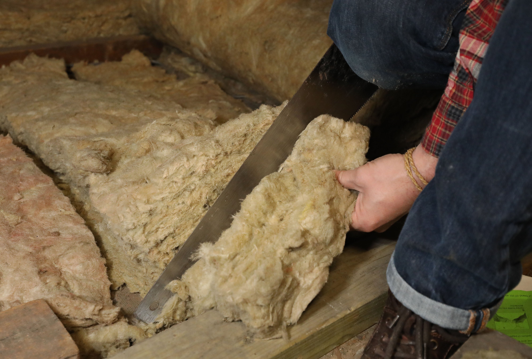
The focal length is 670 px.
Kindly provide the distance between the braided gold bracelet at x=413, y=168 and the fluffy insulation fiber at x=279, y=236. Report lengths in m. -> Looks like 0.231 m.
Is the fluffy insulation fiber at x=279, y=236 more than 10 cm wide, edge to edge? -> yes
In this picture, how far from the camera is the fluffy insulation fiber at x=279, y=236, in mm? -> Around 1020 mm.
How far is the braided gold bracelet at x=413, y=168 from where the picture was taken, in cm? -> I'd estimate 101.6 cm.
